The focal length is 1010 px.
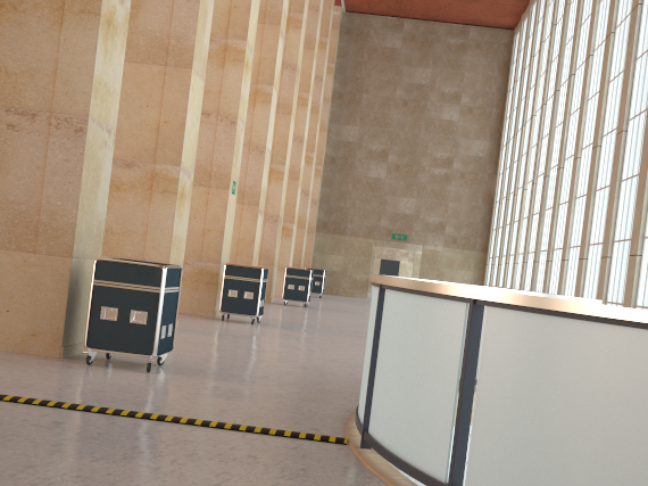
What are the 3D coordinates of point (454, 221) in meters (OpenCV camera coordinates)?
(7.97, -1.31, 61.50)

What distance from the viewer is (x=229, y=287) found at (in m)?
26.6

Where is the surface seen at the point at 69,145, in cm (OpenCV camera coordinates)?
(-370, -142, 1478)

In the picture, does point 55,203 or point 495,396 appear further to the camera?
point 55,203

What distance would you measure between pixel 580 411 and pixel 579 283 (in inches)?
996

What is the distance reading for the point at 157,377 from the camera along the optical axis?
13.8 m

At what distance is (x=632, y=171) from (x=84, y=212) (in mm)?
16397

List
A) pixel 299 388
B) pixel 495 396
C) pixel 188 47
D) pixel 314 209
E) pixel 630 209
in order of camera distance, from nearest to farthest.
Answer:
pixel 495 396, pixel 299 388, pixel 188 47, pixel 630 209, pixel 314 209

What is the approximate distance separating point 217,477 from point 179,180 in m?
13.8

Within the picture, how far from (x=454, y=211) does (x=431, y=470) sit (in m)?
54.0

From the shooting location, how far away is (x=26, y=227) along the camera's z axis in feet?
48.6

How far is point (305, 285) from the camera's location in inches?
1573

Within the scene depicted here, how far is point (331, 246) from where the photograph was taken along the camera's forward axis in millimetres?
61936

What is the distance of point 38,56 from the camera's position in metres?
14.9

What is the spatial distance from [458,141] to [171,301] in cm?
4849

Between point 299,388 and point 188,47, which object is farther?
point 188,47

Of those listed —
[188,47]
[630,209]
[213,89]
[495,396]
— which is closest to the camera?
[495,396]

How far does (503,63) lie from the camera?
61.6m

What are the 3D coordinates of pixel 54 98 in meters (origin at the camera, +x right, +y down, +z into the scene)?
(-3.93, -2.10, 14.81)

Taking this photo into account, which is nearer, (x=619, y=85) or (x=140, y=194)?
(x=140, y=194)

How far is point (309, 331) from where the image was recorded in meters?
26.5

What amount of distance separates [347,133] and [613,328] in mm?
56016

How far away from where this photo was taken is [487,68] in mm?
61650
